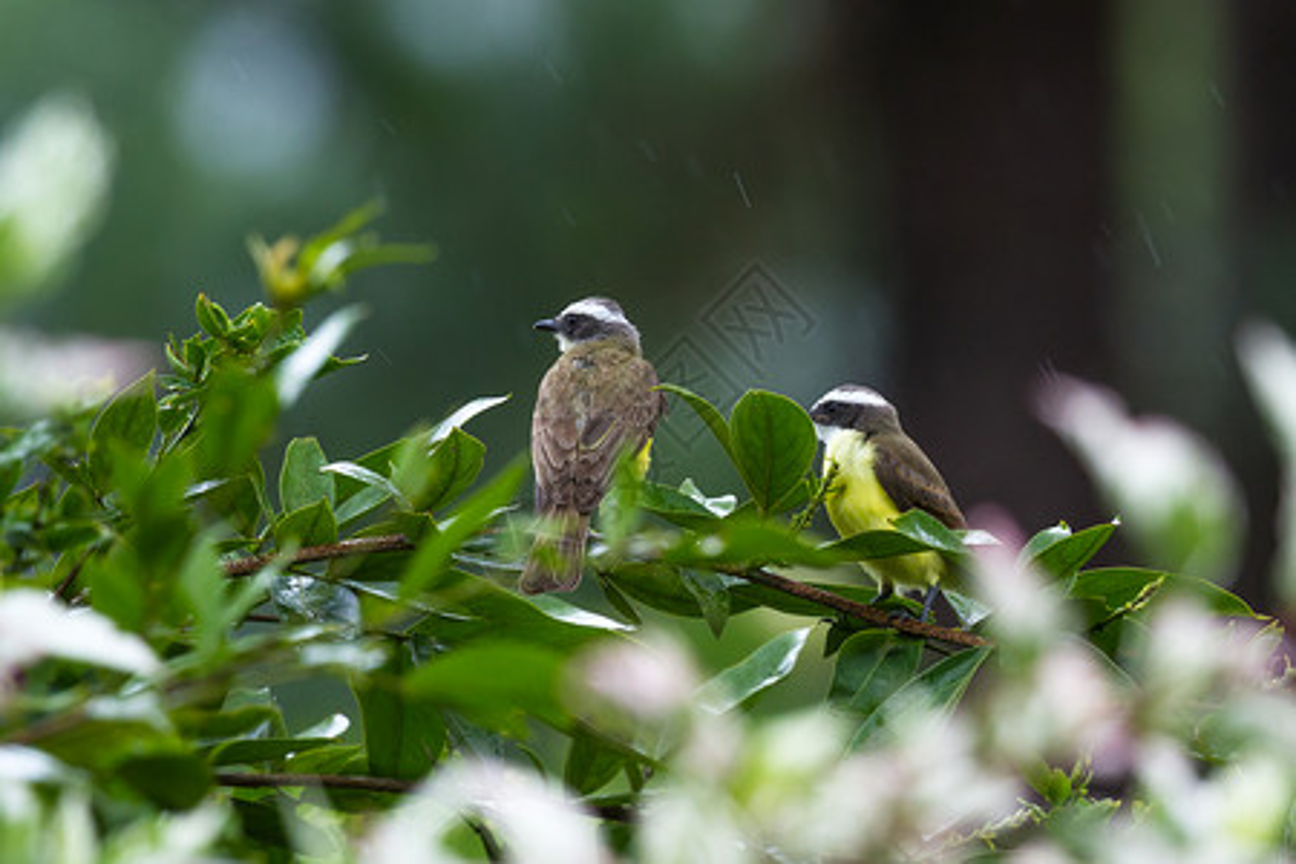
1. The glossy leaf at <1141, 580> is how far from the camera (meters)?
about 1.43 m
2. Figure out the depth difference between the twig at <744, 574> and the closer point <61, 237>
I need it in meters.
about 0.35 m
3. What's the camera's distance to point <465, 623> (meters)?
about 1.33 m
4. Along the viewing direction, how far away is point <1133, 479> (meters)?
about 1.07 m
